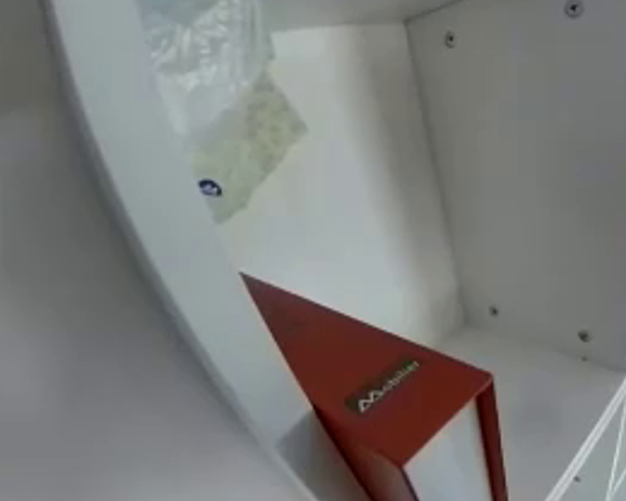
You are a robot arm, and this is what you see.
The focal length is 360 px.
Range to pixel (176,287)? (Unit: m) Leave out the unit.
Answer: 0.078
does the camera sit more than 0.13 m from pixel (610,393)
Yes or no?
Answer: yes
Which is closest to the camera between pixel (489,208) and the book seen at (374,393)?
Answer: book seen at (374,393)
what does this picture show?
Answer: it shows the inside of a white compartment with a red box-like object and a clear plastic packet in it.
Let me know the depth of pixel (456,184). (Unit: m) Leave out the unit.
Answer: 0.393
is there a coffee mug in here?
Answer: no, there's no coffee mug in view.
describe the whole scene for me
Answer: a white cabinet or shelf interior with a few screws in its panels fills most of the view. a red, box-like object with a dark label sits near the bottom, and a crinkly clear plastic packet with a pale greenish part lies toward the top left. a pale curved edge runs down the left side, and some thin white bars show at the lower right.
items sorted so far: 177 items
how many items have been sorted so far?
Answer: 177 items
